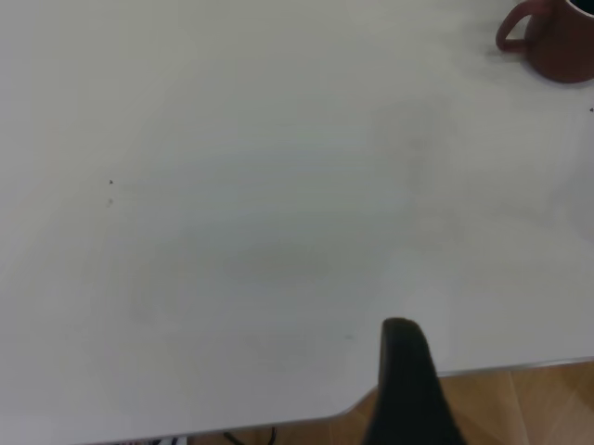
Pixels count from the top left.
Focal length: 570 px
Operator: Pixel (19, 296) — depth (centimetres)?
Robot: 49.2 cm.
Operator: How far back from the lens is pixel (1, 366) (centimetres)?
Robot: 46.4 cm.
Operator: Of pixel (370, 84) and pixel (321, 378), which one is farther from the camera?
Robot: Pixel (370, 84).
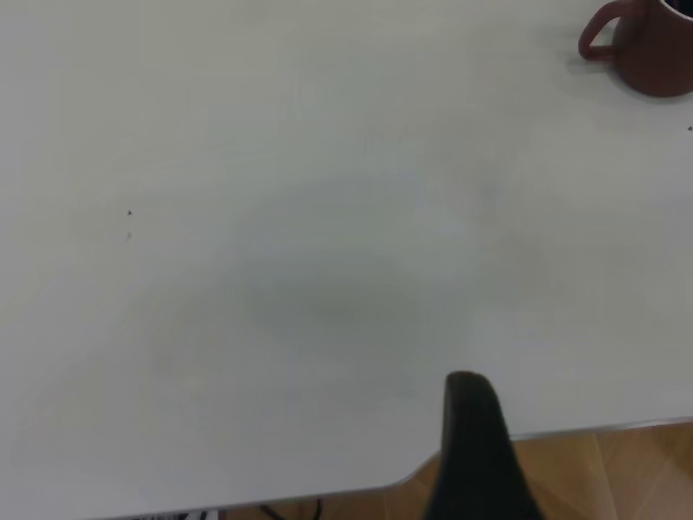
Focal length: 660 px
Operator: Pixel (360, 410) — depth (centimetres)?
Robot: 46.6 cm.
Operator: How far back from the lens is pixel (302, 278) (centimetres)?
Robot: 51.4 cm.
Operator: Of pixel (437, 195) and pixel (361, 479), which one is farther from the camera?
Robot: Pixel (437, 195).
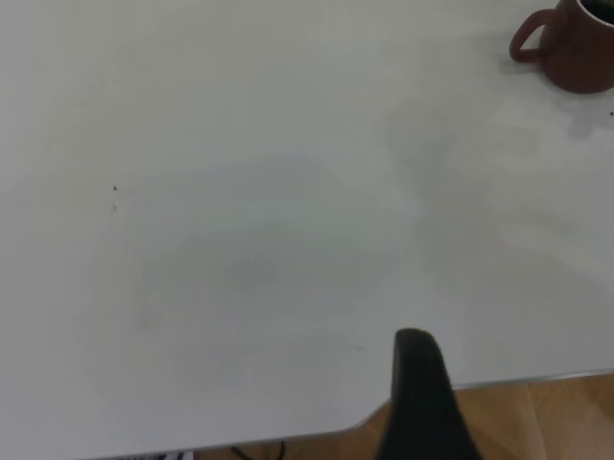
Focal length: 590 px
Operator: Pixel (247, 99) — depth (centimetres)?
Robot: 59.0 cm.
Operator: How far back from the lens is pixel (563, 198) (centimetres)?
Robot: 53.1 cm.
Operator: Of pixel (179, 441) and pixel (212, 203), which one is farther from the camera?
Robot: Pixel (212, 203).
